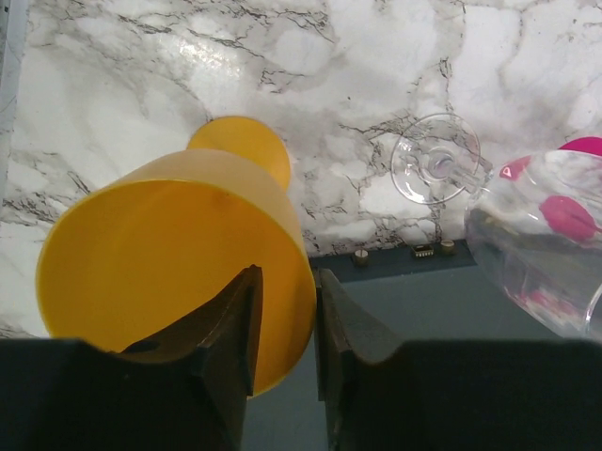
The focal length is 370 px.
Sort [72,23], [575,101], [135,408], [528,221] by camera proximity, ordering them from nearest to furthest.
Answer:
[135,408]
[528,221]
[72,23]
[575,101]

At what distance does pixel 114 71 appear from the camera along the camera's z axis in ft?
0.757

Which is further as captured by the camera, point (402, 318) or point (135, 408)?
point (402, 318)

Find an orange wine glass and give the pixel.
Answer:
(168,253)

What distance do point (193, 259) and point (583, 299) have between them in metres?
0.154

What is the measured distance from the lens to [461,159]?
10.98 inches

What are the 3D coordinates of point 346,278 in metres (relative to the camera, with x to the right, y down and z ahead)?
(0.030, 0.035, 0.265)

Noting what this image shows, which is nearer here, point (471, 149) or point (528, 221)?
point (528, 221)

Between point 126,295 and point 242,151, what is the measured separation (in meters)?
0.139

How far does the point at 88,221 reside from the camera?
0.403 ft

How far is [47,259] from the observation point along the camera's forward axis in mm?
110

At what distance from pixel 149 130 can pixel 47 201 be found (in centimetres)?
9.2

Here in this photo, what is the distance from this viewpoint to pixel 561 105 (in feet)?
0.885

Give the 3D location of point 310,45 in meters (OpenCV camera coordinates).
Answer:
(0.004, -0.119, 0.236)

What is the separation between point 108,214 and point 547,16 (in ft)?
0.961

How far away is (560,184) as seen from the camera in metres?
0.137

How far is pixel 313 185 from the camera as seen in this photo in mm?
275

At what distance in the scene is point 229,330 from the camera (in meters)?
0.085
